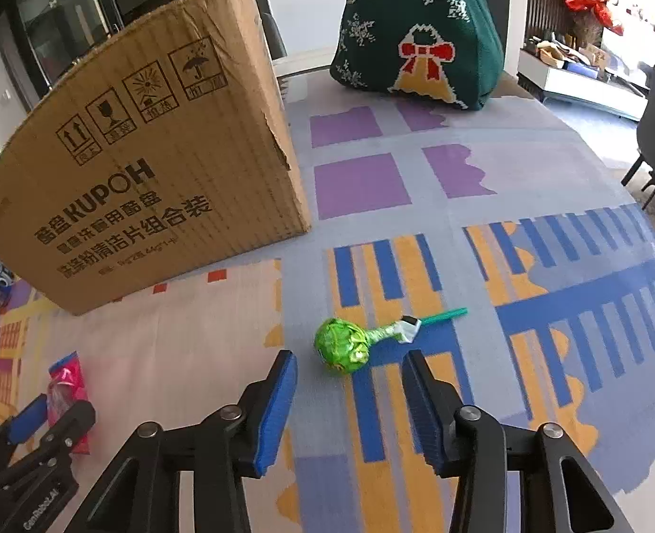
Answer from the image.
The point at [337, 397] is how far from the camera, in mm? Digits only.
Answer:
126
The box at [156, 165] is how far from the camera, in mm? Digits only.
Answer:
111
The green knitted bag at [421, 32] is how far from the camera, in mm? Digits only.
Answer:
180
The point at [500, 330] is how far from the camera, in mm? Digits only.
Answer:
126
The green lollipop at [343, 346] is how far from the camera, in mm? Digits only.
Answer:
116
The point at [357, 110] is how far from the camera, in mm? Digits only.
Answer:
261
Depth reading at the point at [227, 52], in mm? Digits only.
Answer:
80
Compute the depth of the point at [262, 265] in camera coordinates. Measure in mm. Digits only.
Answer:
175
